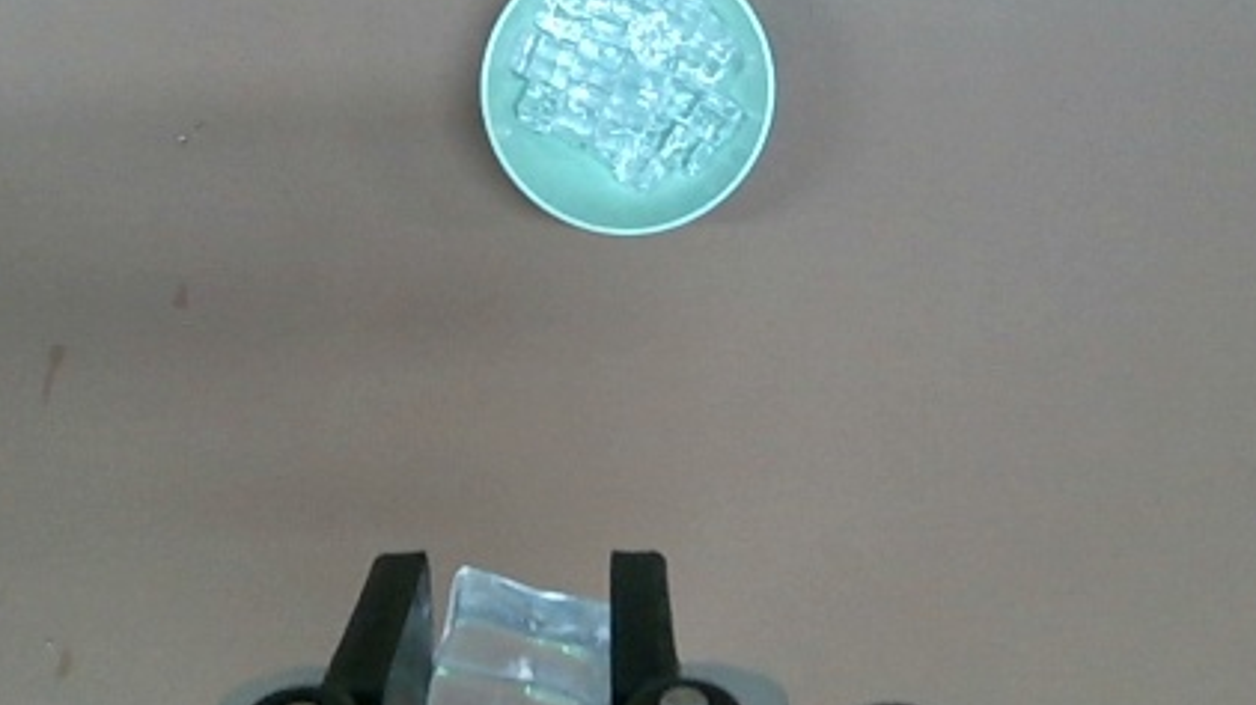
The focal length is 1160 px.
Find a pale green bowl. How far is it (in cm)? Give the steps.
Position in the image: (558, 174)
Edge pixels: (480, 89), (772, 89)
Size in pixels = 772 - 480 = 292 px
Real size ≈ 13.6 cm
Distance = focal length · real size / size in pixels = 1160 · 13.6 / 292 = 54.0 cm
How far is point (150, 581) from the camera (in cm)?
64.6
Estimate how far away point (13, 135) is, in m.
0.594
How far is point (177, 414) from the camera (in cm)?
62.4
